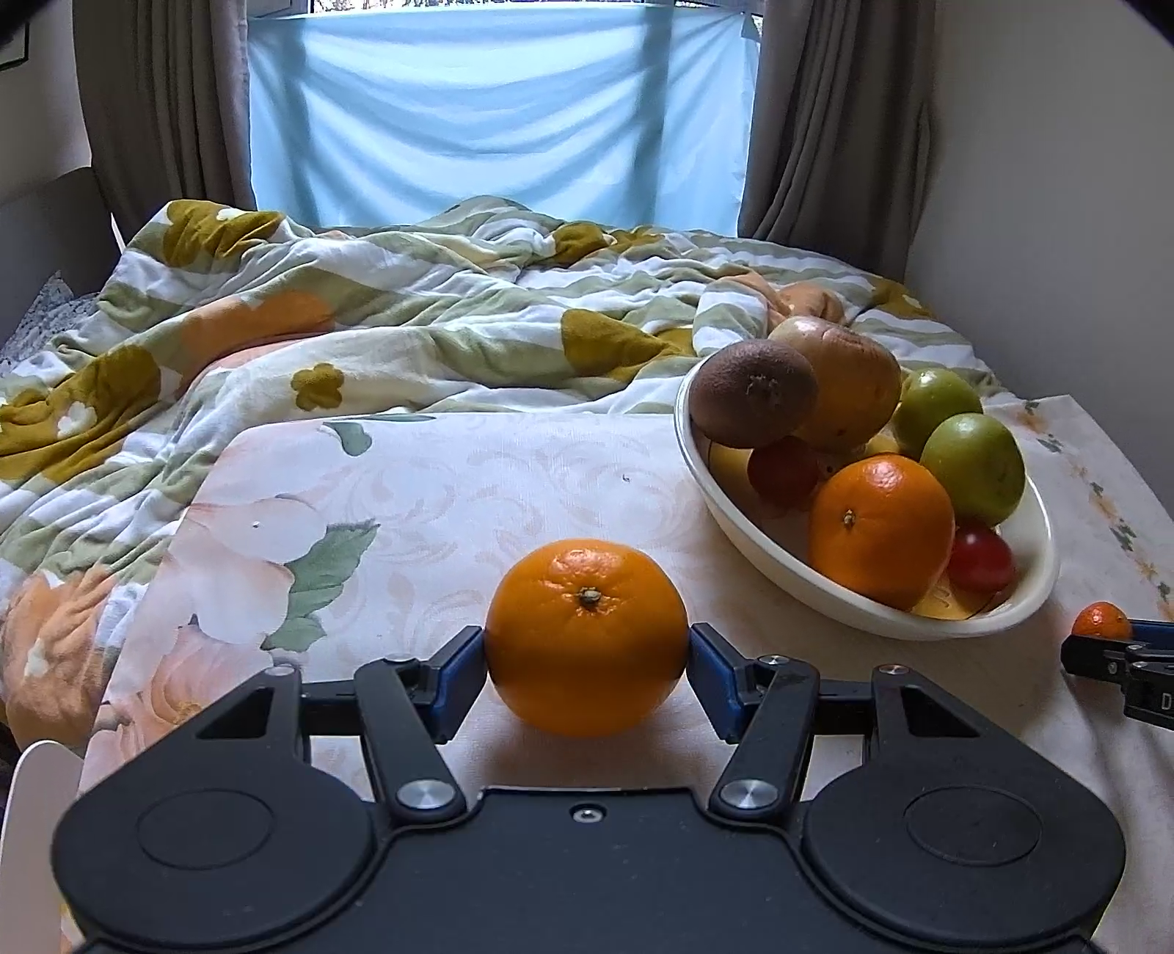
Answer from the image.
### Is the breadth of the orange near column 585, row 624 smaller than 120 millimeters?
Yes

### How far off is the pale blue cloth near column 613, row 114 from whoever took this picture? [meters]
1.110 meters

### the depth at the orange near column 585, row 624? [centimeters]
12.7 centimeters

